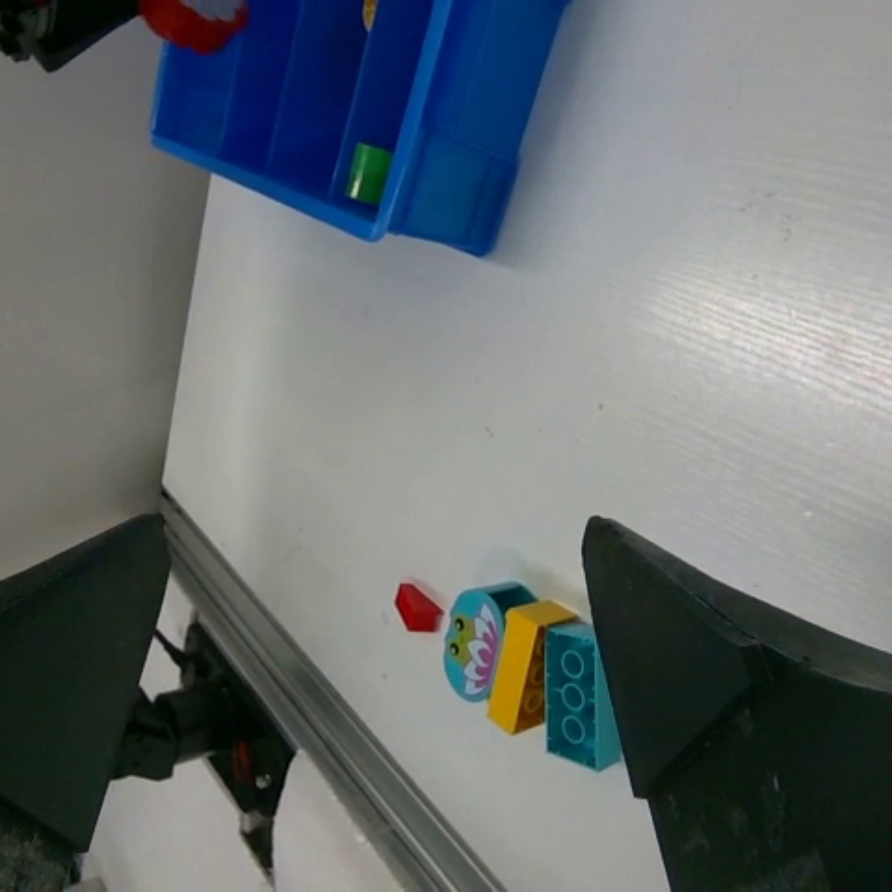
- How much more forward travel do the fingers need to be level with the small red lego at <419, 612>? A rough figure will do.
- 13 centimetres.
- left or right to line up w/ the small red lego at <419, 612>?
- Easy: right.
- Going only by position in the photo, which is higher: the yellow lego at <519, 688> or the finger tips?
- In the photo, the finger tips appear higher than the yellow lego at <519, 688>.
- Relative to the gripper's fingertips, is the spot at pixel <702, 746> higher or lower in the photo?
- The spot at pixel <702, 746> is lower in the photo.
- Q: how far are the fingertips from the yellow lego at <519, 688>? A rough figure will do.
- I'd put it at 25 centimetres.
